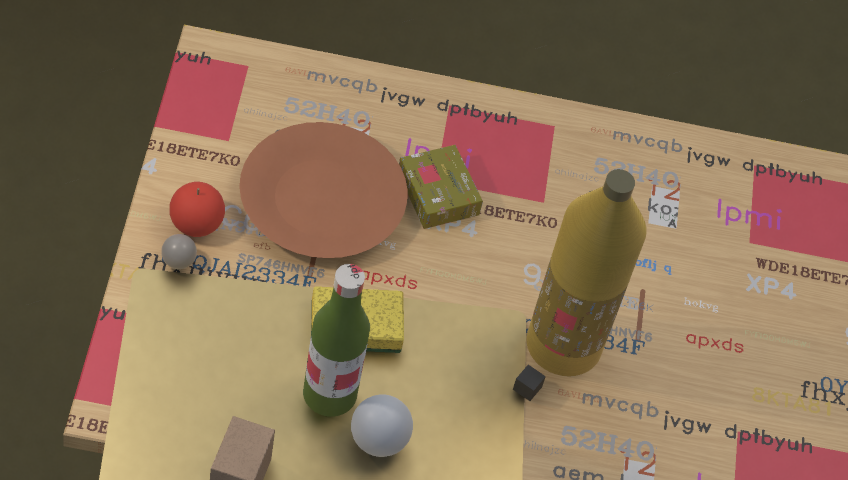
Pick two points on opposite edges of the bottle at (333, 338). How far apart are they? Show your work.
True span ≈ 5.8 cm
Opposite edges: (311, 335), (366, 344)
Span in the image = √((366 - 311)² + (344 - 335)²) = 56 px
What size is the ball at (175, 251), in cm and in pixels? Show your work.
True span ≈ 3.9 cm
Opposite edges: (161, 251), (196, 251)
Span in the image = 196 - 161 = 35 px
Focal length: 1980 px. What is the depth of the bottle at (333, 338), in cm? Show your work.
Distance = focal length × true span / span in the image = 1980 × 5.8 / 56 = 205.1 cm
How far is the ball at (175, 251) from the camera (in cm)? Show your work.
Distance = focal length × true span / span in the image = 1980 × 3.9 / 35 = 220.6 cm
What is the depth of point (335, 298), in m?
2.01
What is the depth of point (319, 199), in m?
2.32
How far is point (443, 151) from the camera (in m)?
2.35
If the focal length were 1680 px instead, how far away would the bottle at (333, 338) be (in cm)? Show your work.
Distance = focal length × true span / span in the image = 1680 × 5.8 / 56 = 174.0 cm
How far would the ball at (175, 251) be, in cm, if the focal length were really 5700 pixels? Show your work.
Distance = focal length × true span / span in the image = 5700 × 3.9 / 35 = 635.1 cm
